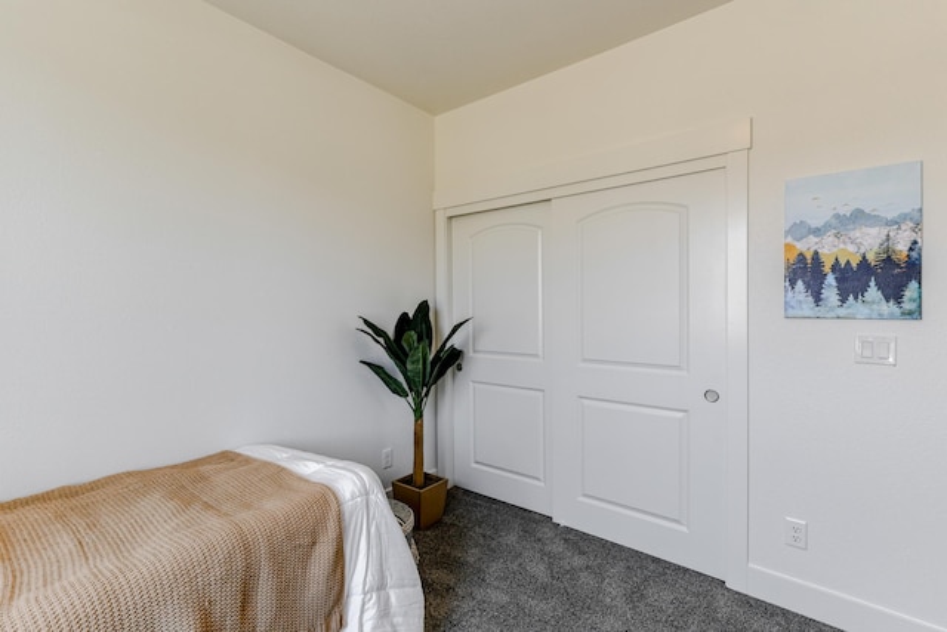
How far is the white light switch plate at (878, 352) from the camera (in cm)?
160.1
